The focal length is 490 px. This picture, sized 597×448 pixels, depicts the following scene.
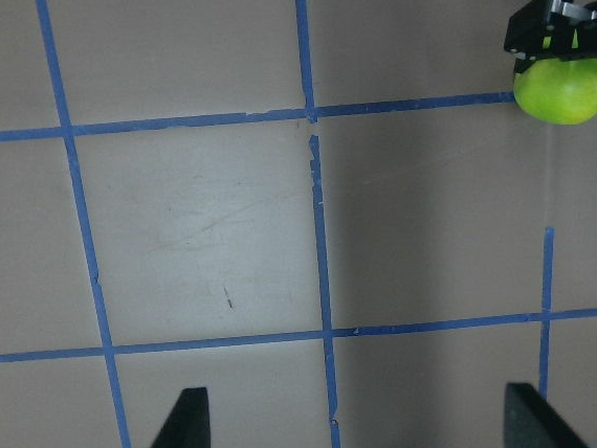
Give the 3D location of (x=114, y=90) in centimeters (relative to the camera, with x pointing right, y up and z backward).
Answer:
(-17.6, 12.8, -47.1)

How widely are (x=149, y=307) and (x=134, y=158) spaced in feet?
0.522

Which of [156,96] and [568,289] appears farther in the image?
[568,289]

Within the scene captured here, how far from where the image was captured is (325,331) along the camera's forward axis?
1.740ft

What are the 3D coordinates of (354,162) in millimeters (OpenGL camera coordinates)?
(56, 61, -484)

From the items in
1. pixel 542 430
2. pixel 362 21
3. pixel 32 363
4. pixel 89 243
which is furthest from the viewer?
pixel 32 363

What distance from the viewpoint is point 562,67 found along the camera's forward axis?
39.4cm

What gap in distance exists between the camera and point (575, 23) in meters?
0.335

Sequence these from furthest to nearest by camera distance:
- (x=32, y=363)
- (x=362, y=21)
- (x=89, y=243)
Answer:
(x=32, y=363), (x=89, y=243), (x=362, y=21)

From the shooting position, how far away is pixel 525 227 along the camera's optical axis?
497 millimetres

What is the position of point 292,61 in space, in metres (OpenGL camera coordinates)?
(-0.005, 0.155, -0.461)

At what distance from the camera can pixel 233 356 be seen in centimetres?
53.9

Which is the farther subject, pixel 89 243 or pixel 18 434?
pixel 18 434

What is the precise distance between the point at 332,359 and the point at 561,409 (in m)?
0.275

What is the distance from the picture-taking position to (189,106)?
0.473 metres

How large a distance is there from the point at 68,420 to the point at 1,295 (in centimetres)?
16.1

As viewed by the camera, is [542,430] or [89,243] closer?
[542,430]

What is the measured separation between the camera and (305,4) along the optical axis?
44.8 cm

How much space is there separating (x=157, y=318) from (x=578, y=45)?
464 millimetres

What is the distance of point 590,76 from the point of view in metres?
0.390

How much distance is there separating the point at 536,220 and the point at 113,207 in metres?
0.434

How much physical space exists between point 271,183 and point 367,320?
18.2cm

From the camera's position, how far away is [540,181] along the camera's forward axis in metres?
0.485
